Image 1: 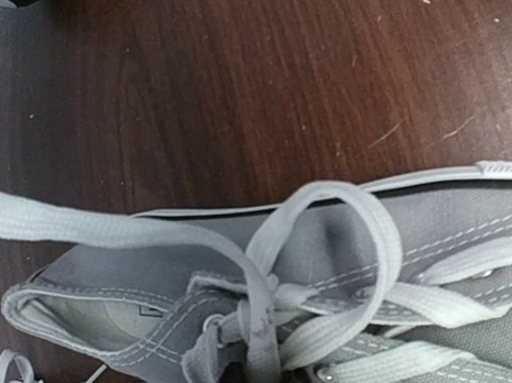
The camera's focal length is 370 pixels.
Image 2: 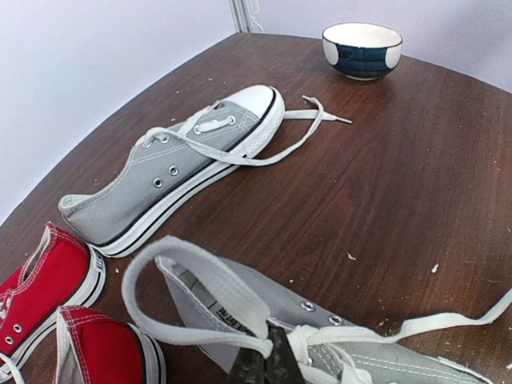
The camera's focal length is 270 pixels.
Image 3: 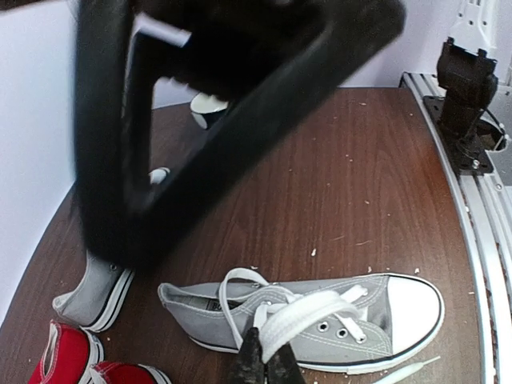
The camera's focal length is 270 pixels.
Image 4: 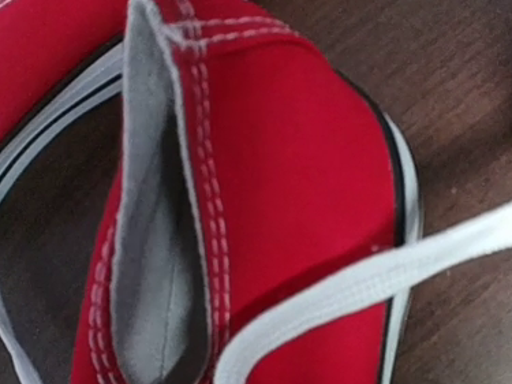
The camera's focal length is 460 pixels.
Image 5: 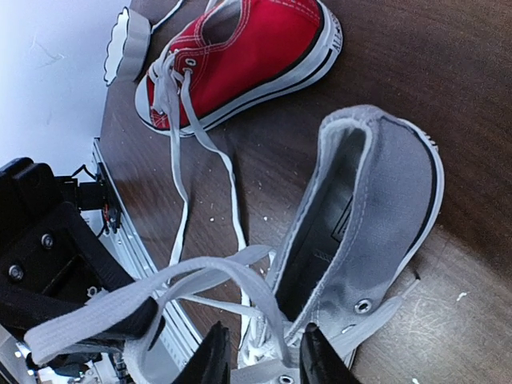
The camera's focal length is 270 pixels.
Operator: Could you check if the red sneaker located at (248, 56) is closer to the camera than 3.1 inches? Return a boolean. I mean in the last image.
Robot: false
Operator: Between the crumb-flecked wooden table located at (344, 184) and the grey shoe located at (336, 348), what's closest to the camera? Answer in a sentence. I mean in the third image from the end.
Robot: The nearer to the camera, of the crumb-flecked wooden table located at (344, 184) and the grey shoe located at (336, 348), is the grey shoe.
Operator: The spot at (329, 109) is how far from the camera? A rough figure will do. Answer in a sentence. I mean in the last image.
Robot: As far as I can tell, the spot at (329, 109) is 7 inches from the camera.
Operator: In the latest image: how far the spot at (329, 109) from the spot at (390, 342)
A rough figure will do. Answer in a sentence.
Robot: The 3D distance between the spot at (329, 109) and the spot at (390, 342) comes to 6 inches.
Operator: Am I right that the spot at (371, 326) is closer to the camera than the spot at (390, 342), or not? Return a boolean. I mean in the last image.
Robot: true
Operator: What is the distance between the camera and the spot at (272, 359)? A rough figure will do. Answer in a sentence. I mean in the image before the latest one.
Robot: The camera is separated from the spot at (272, 359) by 3 inches.
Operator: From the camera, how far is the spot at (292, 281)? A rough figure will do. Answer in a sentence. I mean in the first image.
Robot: Looking through the camera, the spot at (292, 281) is about 4 inches away.
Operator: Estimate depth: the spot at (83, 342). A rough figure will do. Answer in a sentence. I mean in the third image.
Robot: Measured from the camera, the spot at (83, 342) is 9 inches away.
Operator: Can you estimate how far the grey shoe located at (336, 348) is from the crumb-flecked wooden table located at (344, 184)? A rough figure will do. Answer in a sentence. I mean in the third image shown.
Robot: The grey shoe located at (336, 348) lies at a distance from the crumb-flecked wooden table located at (344, 184) of about 8 inches.
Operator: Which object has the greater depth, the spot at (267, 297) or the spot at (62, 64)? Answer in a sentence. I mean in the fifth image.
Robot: Of the two, the spot at (267, 297) and the spot at (62, 64), the farther is the spot at (62, 64).
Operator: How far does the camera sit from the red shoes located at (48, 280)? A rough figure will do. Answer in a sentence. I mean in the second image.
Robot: The photo places the red shoes located at (48, 280) at a depth of 7 inches.
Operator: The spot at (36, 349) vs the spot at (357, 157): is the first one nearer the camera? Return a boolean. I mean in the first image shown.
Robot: false
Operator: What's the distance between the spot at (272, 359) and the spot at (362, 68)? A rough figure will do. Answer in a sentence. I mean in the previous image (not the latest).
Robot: The 3D distance between the spot at (272, 359) and the spot at (362, 68) comes to 4 inches.
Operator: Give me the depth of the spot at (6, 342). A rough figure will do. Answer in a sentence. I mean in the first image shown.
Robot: The spot at (6, 342) appears at a camera distance of 10 inches.
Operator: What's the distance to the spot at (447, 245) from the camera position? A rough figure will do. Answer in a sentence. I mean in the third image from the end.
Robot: The distance between the lens and the spot at (447, 245) is 10 inches.
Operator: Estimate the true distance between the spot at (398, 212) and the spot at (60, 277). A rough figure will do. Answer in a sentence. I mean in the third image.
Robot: The spot at (60, 277) lies at a distance from the spot at (398, 212) of about 20 inches.
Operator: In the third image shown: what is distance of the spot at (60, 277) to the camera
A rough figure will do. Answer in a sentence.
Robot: The distance between the lens and the spot at (60, 277) is 13 inches.
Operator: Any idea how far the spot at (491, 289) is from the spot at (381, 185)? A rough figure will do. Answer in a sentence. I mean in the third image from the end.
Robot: The straight-line distance between the spot at (491, 289) and the spot at (381, 185) is 7 inches.
